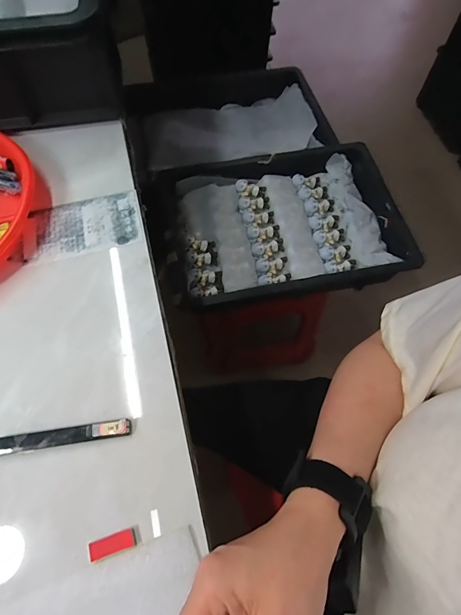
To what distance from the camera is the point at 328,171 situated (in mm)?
709

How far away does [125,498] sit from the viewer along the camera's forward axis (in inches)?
10.92

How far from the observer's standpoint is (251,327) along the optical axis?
0.94 meters

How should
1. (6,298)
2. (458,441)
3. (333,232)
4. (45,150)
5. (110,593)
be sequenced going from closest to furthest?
(458,441) < (110,593) < (6,298) < (45,150) < (333,232)

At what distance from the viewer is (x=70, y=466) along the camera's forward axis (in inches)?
11.18

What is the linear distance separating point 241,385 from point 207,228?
310 millimetres

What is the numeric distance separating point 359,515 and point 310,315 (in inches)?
30.96

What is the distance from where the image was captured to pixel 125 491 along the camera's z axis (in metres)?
0.28

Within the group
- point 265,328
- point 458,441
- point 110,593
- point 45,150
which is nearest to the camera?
point 458,441

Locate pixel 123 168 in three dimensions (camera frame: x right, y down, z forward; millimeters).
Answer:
(-138, -181, 425)

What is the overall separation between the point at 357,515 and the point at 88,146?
1.649 ft

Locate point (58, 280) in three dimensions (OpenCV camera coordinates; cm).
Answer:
(-18.9, -2.9, 36.2)

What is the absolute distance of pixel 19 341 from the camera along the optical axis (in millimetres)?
334

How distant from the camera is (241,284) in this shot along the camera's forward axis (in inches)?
23.49

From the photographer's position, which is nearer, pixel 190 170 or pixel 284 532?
pixel 284 532

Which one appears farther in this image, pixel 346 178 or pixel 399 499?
pixel 346 178

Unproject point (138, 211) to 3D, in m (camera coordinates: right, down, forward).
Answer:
(-0.112, -0.117, 0.399)

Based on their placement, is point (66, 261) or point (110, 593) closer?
point (110, 593)

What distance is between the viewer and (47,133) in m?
0.45

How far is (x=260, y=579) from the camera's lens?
176 millimetres

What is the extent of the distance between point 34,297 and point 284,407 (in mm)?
395

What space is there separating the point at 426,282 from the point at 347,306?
0.759 feet

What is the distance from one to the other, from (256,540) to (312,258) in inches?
19.54
